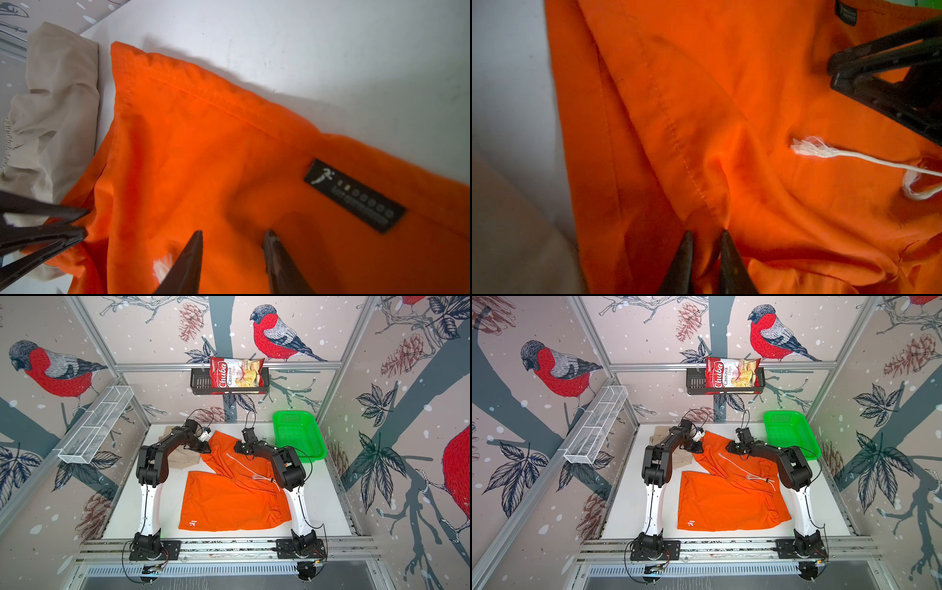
Operator: In gripper terms, how much left/right and up/down until the tool tip points at the beige shorts at (x=55, y=101)?
Robot: Aiming the tool tip at the beige shorts at (x=55, y=101) without moving forward requires 22.9 cm to the left and 3.8 cm up.
Operator: What is the remaining forward travel for the fingers to reach the beige shorts at (x=55, y=101)?
Robot: Along where the gripper points, the separation between its tips and the beige shorts at (x=55, y=101) is 15.5 cm.
